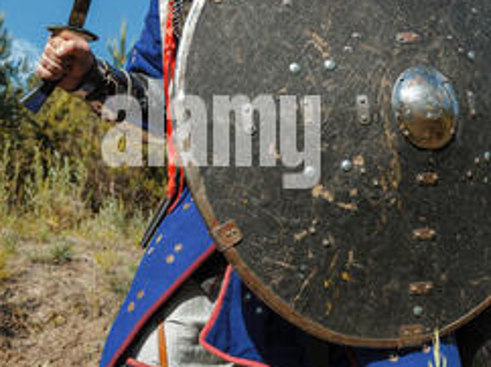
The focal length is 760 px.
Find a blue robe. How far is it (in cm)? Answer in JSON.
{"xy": [291, 357], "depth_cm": 115.2}
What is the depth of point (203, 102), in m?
0.97
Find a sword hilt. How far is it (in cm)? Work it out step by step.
Location: (51, 84)
Edges: (29, 110), (80, 27)
Size in the image = √((80 − 29)² + (110 − 27)²) = 97 px
True size ≈ 16.6 cm
Distance from the camera = focal length × true size ÷ size in the image = 760 × 16.6 ÷ 97 = 130.1 cm
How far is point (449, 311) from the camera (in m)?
1.02
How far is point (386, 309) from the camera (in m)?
0.99
